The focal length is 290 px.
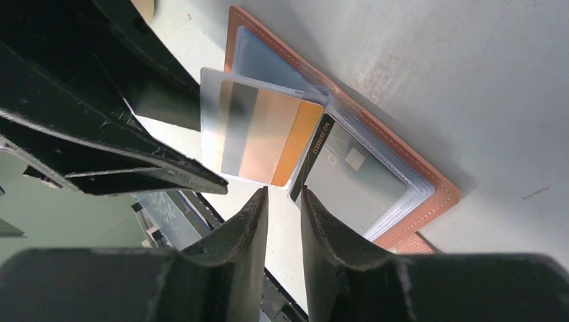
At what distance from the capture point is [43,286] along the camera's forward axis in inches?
1.20

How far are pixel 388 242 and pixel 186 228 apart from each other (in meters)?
0.481

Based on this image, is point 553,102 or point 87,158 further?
point 87,158

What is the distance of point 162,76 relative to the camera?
15.0cm

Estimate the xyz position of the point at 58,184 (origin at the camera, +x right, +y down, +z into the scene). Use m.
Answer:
(-0.119, 0.012, 0.149)

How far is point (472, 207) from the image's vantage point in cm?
12.5

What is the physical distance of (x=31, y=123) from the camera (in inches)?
4.05

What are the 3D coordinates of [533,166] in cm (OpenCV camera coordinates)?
(8.7, 0.2, 10.1)

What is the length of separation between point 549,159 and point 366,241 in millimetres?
72

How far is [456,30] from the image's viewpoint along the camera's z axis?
98 millimetres

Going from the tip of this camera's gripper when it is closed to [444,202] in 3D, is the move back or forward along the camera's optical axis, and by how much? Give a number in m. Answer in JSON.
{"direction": "back", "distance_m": 0.020}

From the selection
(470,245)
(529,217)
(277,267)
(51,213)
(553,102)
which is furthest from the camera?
(51,213)

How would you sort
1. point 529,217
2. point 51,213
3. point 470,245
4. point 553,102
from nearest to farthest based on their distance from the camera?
point 553,102 → point 529,217 → point 470,245 → point 51,213

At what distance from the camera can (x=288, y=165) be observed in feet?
0.573

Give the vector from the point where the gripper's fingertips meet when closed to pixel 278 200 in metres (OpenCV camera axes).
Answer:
(-0.006, 0.017, 0.101)

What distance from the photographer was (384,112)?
134 millimetres

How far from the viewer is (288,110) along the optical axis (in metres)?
0.146

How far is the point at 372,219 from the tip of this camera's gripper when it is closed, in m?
0.049

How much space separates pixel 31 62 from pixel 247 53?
100 mm

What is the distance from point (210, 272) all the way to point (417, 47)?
0.358ft

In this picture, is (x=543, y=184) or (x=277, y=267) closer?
(x=543, y=184)

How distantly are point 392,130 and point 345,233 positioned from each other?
6.7cm

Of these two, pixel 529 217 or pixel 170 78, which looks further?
pixel 170 78

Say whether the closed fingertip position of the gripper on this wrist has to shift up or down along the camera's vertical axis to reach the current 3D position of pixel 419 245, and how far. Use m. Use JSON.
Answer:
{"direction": "down", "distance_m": 0.028}

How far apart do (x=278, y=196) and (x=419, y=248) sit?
0.397 ft

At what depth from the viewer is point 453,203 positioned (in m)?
0.127

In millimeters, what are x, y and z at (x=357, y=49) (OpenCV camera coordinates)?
(31, -50, 128)
